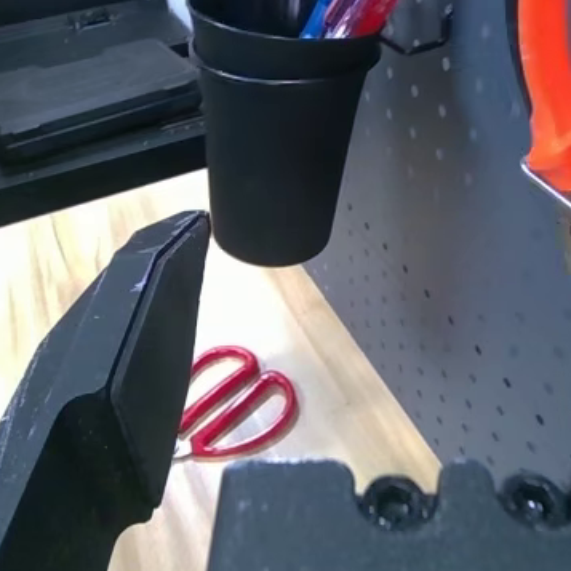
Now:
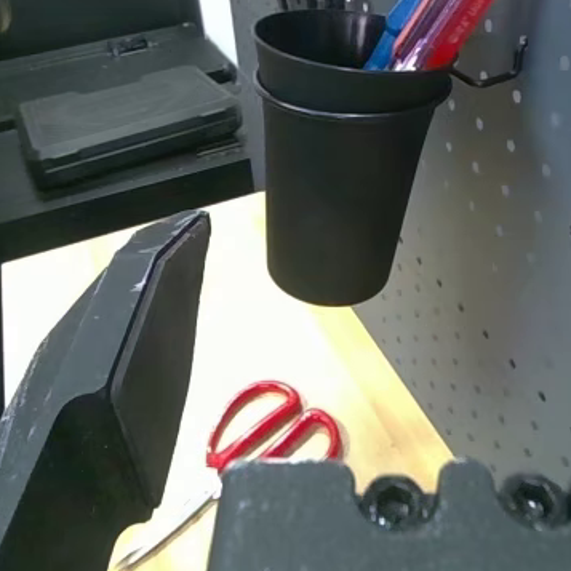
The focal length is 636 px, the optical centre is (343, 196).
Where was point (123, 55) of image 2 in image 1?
[85, 28]
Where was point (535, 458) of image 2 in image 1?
[474, 410]
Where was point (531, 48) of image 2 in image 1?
[457, 17]
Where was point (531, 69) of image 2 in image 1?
[458, 37]
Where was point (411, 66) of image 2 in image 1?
[341, 34]
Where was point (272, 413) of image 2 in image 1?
[230, 376]
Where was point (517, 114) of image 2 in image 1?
[447, 80]
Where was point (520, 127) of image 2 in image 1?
[450, 93]
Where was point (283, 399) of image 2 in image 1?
[241, 362]
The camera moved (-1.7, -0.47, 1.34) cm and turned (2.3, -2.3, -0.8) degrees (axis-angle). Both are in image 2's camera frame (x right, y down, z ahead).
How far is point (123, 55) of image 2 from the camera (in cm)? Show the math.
In image 1: (85, 28)
Lens distortion: small
Corrected for the turn = (85, 28) rotated by (-2.3, 2.3, 0.8) degrees = (119, 54)
Shift in x = 119 - 123 = -4 px, too small to triangulate
Depth ≈ 138.3 cm
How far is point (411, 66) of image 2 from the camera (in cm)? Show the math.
In image 1: (341, 34)
Lens distortion: small
Corrected for the turn = (341, 34) rotated by (-2.3, 2.3, 0.8) degrees = (369, 61)
Shift in x = 369 - 411 = -42 px
Pixels from centre = 369 - 343 = 26 px
Depth = (focal length · move right - pixels from centre · move ahead) / shift = (636 · (-1.7) - 26 · 1.34) / (-42) = (-1081.2 - 34.84) / (-42) = -1116.04 / (-42) = 26.6 cm
